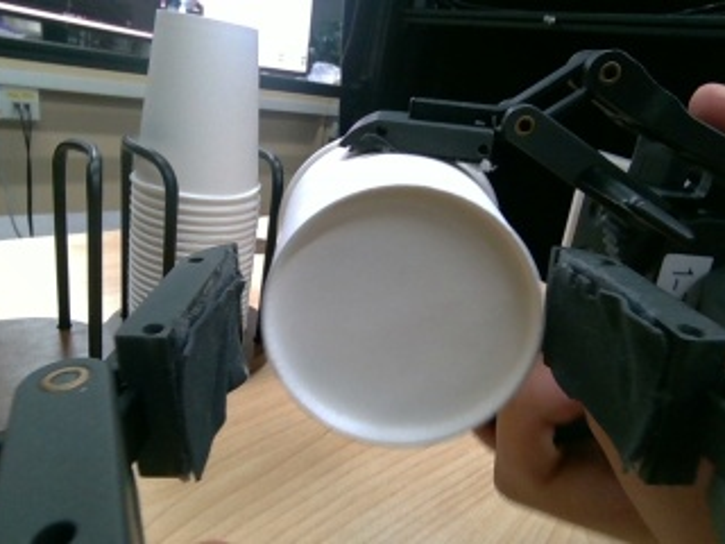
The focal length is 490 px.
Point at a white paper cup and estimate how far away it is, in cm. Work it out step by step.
Pixel: (402, 311)
Edges: (273, 269), (539, 334)
Size in pixels = √((539 − 273)² + (334 − 269)²) = 274 px
True size ≈ 4.9 cm
Distance from the camera = focal length × true size / size in pixels = 490 × 4.9 / 274 = 8.8 cm
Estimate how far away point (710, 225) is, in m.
0.130
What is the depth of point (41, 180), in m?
1.379
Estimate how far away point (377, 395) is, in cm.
8.9
